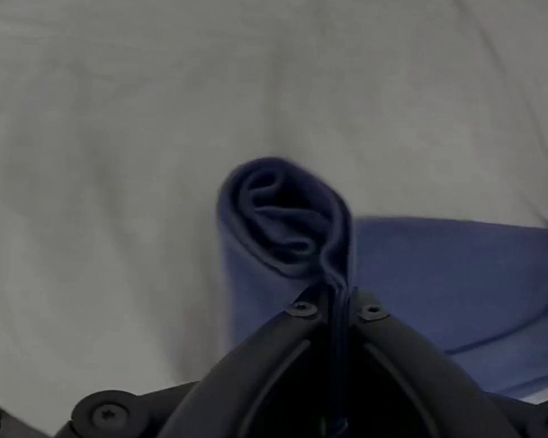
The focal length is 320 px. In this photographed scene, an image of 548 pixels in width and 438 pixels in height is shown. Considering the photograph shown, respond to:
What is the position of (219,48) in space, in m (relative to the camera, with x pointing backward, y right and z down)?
(-0.296, -0.063, -0.170)

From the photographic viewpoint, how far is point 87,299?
20.3cm

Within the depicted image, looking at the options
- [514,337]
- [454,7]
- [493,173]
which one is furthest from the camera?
[454,7]

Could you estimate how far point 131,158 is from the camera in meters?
0.244

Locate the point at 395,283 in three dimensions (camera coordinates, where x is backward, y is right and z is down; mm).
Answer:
(-219, 85, 49)

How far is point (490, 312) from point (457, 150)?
0.528 feet

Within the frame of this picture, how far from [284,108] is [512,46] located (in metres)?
0.431

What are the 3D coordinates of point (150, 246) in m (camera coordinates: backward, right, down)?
(-0.221, -0.087, 0.022)

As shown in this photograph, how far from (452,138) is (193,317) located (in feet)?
0.924

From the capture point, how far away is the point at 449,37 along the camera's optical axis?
0.350 metres

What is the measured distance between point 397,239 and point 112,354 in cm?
21.9

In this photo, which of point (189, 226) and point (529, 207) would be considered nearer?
point (189, 226)

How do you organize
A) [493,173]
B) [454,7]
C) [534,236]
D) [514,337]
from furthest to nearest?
[454,7] > [493,173] > [534,236] > [514,337]

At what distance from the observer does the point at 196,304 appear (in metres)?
0.210

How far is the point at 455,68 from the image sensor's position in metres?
0.322

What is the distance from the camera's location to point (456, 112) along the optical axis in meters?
0.294

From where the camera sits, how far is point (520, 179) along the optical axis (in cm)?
27.0

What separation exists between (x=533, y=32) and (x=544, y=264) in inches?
20.48

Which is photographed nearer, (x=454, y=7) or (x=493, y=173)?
(x=493, y=173)

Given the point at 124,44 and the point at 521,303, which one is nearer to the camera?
the point at 521,303

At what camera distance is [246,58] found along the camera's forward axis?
0.960ft

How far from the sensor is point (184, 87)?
0.274 m

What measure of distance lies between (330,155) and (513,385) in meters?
0.247
